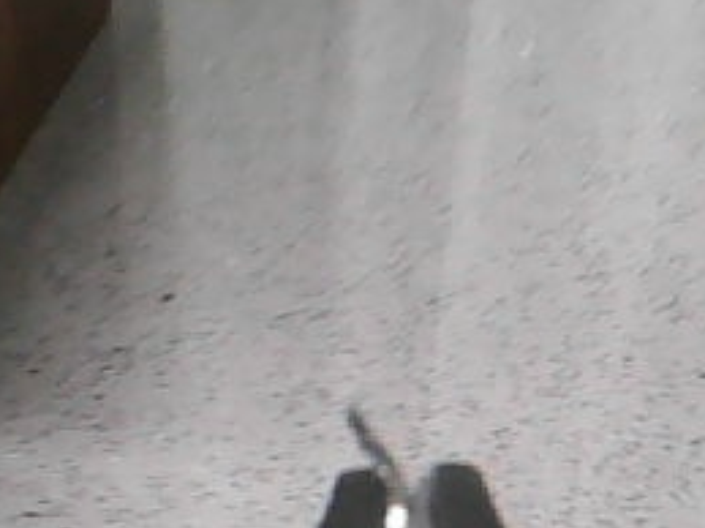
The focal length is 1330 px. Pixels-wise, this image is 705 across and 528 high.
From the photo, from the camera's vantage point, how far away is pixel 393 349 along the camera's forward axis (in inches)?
14.09

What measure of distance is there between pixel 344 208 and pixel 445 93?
82 mm

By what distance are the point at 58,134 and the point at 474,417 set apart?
17.8 centimetres

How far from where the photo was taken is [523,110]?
463 mm

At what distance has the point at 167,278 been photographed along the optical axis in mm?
377

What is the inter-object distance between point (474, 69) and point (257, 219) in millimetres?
124

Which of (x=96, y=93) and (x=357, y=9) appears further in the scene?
(x=357, y=9)

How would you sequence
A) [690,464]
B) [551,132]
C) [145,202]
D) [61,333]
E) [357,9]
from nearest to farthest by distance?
[690,464], [61,333], [145,202], [551,132], [357,9]

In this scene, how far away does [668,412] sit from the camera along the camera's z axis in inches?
13.44

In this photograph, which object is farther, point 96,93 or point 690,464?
point 96,93

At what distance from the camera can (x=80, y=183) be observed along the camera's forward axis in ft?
1.353

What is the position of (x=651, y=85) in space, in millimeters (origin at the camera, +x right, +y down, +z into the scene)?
(109, -65, 479)

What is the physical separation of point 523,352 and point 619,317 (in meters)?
0.033

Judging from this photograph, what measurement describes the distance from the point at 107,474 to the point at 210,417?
0.097ft

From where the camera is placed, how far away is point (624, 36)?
1.675 feet

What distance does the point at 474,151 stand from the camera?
0.440 meters

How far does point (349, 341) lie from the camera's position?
359mm

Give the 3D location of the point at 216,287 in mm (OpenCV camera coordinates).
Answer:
(-38, 6, 376)

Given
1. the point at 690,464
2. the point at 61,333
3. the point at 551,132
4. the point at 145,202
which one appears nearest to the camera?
the point at 690,464

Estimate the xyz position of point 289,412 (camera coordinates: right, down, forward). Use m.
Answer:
(-0.016, 0.037, 0.337)

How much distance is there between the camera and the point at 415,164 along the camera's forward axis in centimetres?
43.1

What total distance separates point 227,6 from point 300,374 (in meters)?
0.213
